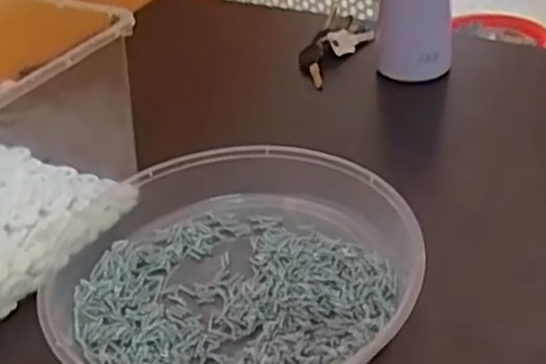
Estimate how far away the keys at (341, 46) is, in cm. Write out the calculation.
Edge pixels: (311, 82), (375, 23)
Actual size ≈ 8.9 cm
Size in pixels = √((375 - 311)² + (82 - 23)²) = 87 px
Focal length ≈ 670 px
Distance from the camera = focal length × actual size / size in pixels = 670 × 8.9 / 87 = 68.5 cm
